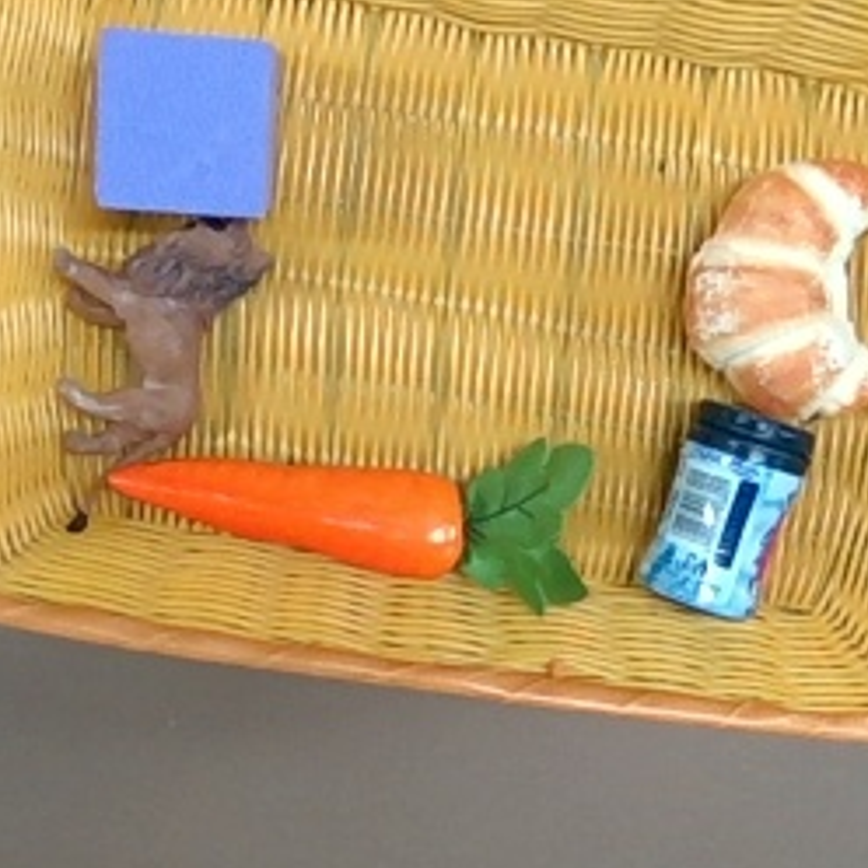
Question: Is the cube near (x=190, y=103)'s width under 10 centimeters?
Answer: yes

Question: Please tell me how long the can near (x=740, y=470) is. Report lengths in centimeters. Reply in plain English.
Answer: Tip to tip, the can near (x=740, y=470) measures about 7.7 centimeters.

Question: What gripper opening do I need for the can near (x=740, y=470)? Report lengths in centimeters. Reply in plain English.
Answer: For the can near (x=740, y=470), the width is 4.4 centimeters.

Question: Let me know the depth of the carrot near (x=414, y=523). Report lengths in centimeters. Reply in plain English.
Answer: The carrot near (x=414, y=523) appears at a camera distance of 53.0 centimeters.

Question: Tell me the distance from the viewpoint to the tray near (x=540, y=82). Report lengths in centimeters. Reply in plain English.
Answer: The camera's distance to the tray near (x=540, y=82) comes out to 53.0 centimeters.

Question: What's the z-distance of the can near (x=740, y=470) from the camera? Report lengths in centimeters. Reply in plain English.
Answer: The camera sees the can near (x=740, y=470) at a depth of 51.1 centimeters.

